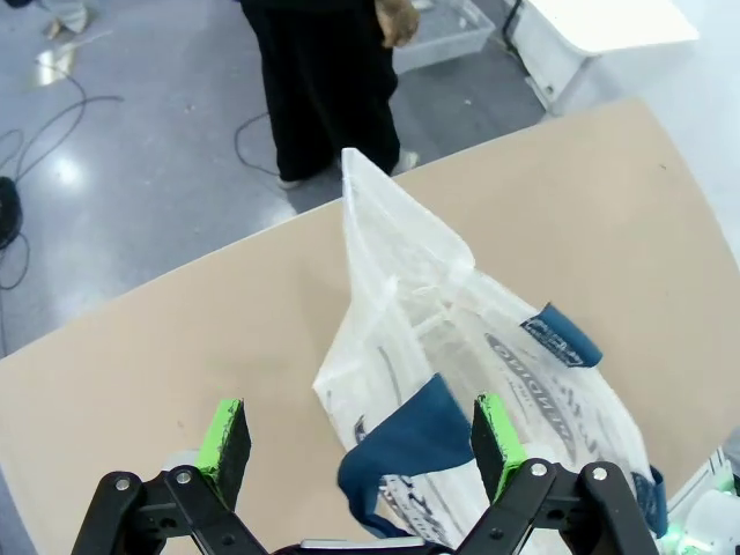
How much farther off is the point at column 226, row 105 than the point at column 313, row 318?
117 centimetres.
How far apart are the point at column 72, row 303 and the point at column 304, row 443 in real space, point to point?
151 centimetres.
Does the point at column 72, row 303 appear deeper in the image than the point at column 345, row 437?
Yep.
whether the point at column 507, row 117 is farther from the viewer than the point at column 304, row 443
Yep.
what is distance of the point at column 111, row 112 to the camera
161 centimetres.
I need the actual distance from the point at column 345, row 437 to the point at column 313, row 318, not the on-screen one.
14 centimetres.
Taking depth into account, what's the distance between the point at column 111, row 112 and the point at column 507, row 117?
192 centimetres.
